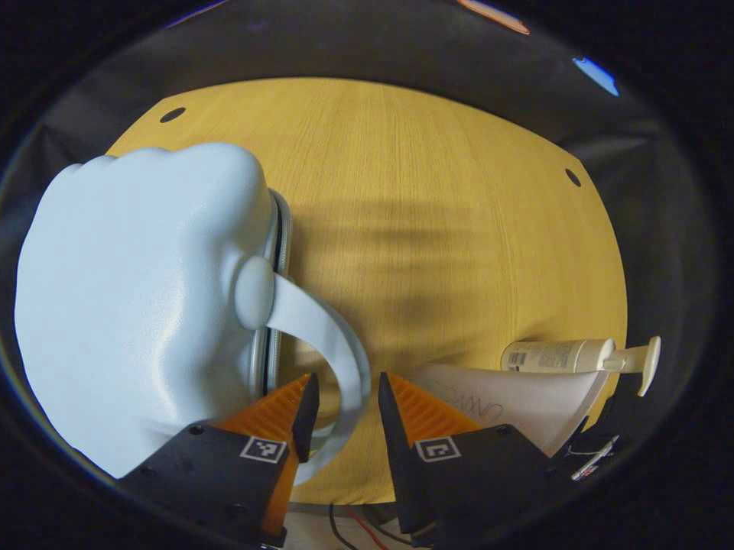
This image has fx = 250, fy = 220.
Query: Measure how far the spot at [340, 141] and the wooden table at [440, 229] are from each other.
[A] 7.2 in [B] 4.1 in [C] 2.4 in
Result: [A] 7.2 in
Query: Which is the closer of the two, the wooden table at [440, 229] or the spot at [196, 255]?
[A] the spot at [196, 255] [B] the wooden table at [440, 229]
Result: [A] the spot at [196, 255]
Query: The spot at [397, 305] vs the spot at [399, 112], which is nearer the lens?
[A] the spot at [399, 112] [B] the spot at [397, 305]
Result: [B] the spot at [397, 305]
